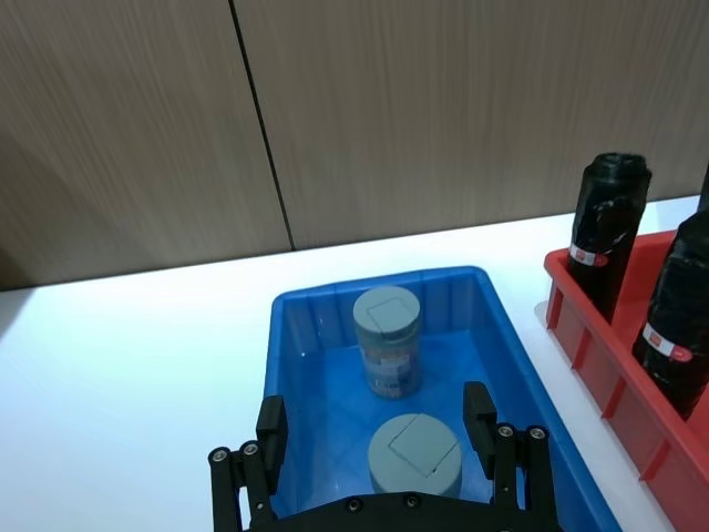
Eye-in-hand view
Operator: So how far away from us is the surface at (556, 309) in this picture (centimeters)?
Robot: 37.0 centimeters
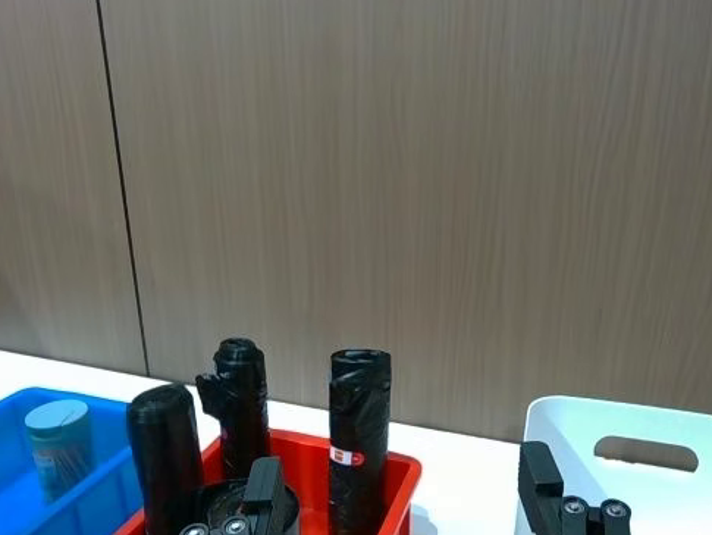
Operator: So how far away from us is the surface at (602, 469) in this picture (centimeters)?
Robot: 46.1 centimeters
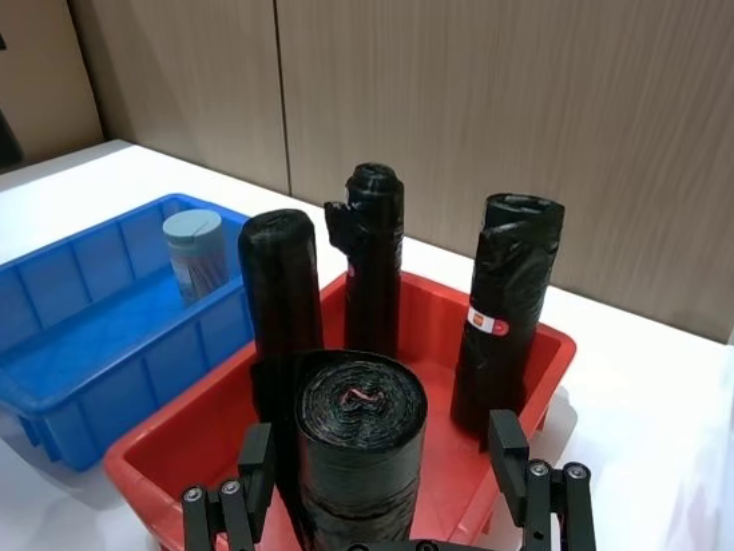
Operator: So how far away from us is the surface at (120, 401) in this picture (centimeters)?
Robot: 34.1 centimeters
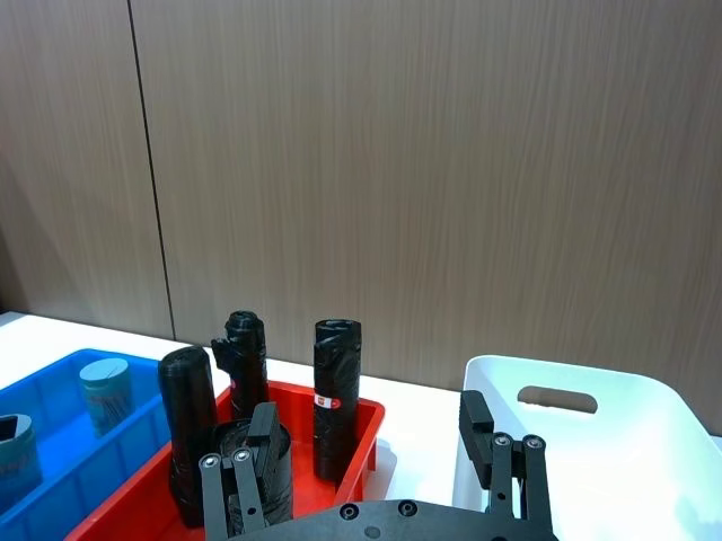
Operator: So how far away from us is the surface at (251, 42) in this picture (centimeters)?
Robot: 55.6 centimeters
